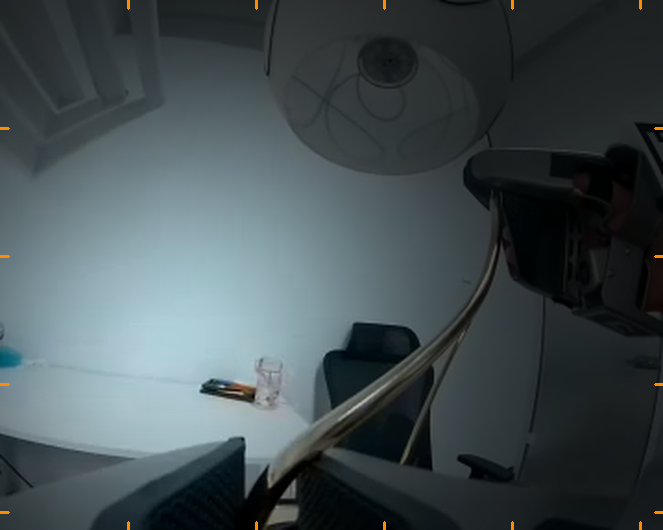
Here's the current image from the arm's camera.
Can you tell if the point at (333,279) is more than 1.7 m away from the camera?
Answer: no
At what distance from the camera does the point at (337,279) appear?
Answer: 1.21 m
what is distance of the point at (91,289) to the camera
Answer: 0.80 m
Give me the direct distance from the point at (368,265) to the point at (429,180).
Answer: 0.64 m
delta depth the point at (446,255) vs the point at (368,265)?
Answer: 0.20 m
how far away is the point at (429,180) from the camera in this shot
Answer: 1.53 m
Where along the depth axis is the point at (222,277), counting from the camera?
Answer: 1.01 m
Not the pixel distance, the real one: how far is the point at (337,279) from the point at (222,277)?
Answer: 0.48 m
